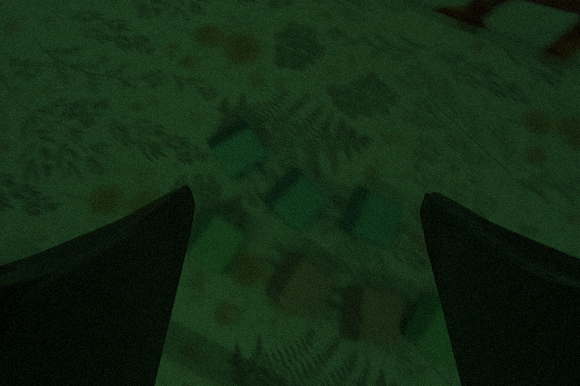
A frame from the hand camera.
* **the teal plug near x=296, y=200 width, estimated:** 1.8 in.
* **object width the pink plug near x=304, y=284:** 1.9 in.
